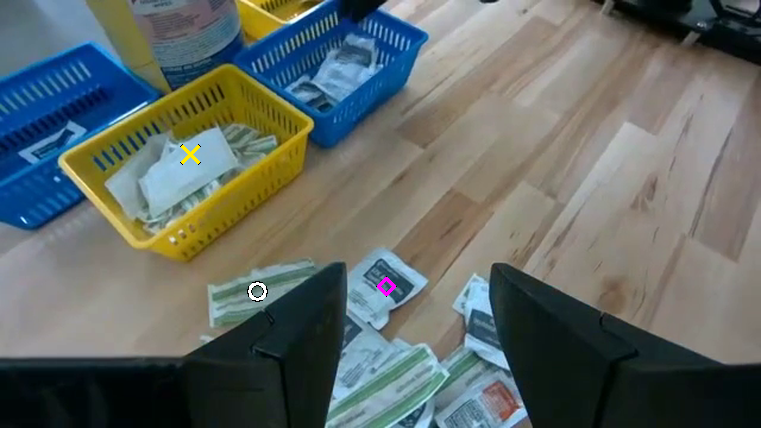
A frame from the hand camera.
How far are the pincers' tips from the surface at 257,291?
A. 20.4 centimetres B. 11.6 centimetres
A
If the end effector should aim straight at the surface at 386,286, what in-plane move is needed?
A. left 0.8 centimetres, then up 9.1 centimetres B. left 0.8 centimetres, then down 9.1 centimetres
B
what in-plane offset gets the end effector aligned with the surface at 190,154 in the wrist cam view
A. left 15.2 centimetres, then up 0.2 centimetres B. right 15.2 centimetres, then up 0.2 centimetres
A
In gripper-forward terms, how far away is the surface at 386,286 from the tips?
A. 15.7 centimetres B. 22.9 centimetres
A
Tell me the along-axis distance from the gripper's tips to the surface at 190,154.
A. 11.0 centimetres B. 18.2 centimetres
B
